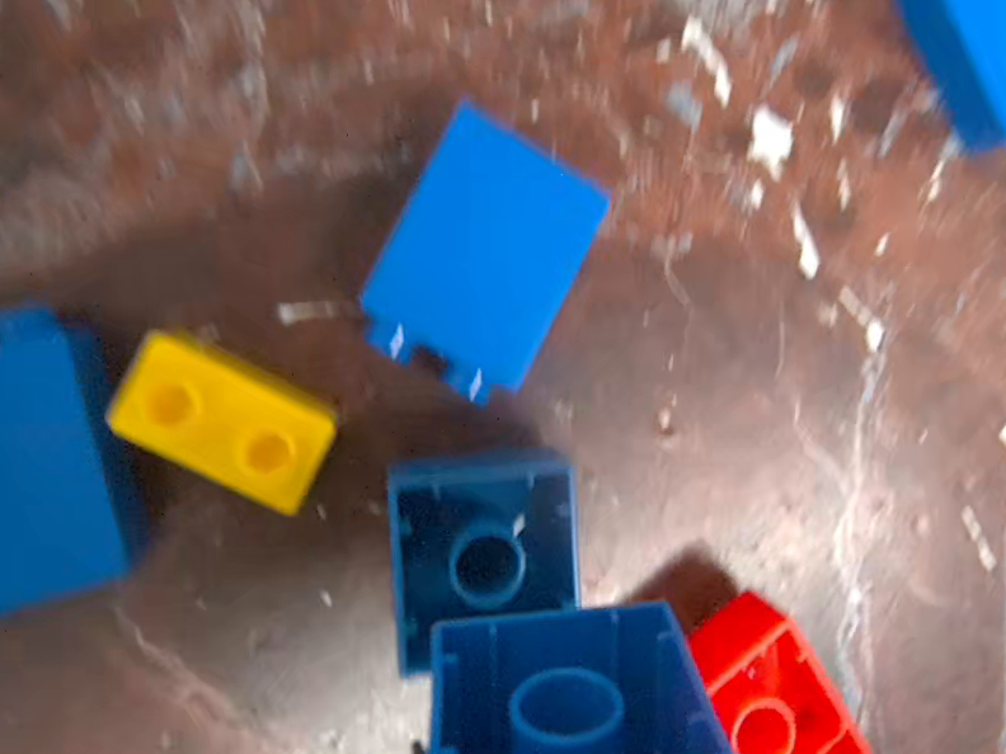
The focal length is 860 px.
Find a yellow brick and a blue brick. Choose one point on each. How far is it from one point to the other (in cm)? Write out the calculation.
Yellow brick: pixel (215, 414), depth ≈ 13.9 cm
Blue brick: pixel (993, 1), depth ≈ 17.6 cm
Gap across the image ≈ 16.3 cm
Depth gap = 17.6 - 13.9 = 3.7 cm
Straight-line distance = √(gap across the image² + depth gap²) = √(16.3² + 3.7²) = 16.7 cm
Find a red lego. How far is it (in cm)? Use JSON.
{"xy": [790, 731], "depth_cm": 16.1}
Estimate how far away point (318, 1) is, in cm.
15.8
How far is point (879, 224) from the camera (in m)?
0.188
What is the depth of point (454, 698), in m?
0.104
